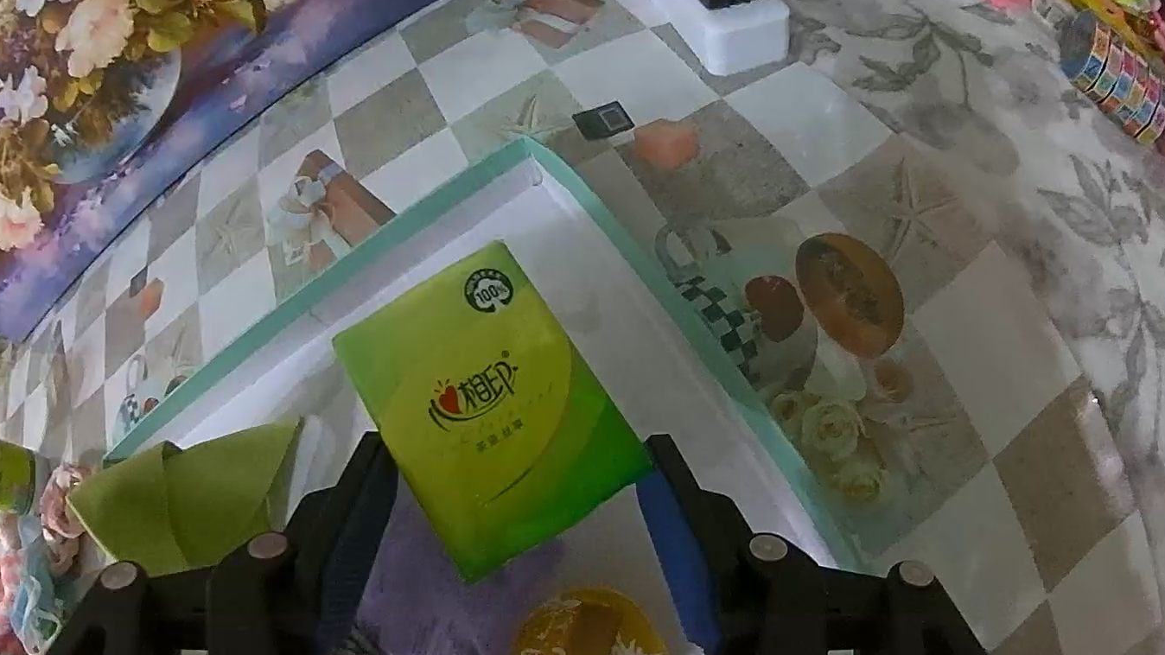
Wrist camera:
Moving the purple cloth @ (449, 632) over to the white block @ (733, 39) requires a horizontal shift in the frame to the right.
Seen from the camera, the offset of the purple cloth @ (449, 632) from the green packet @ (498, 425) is 17 mm to the left, 83 mm down and 44 mm forward.
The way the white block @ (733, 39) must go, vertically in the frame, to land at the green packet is down.
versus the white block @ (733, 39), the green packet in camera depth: closer
